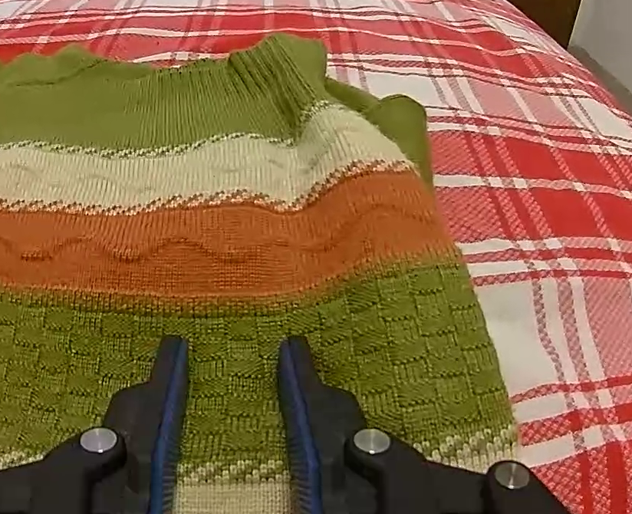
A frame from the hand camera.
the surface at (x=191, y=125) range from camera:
17.6 centimeters
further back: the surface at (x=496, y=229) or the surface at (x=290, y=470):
The surface at (x=496, y=229)
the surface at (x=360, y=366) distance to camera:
10.7 centimeters
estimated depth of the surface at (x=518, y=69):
30.5 centimeters
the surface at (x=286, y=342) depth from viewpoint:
11.0 centimeters
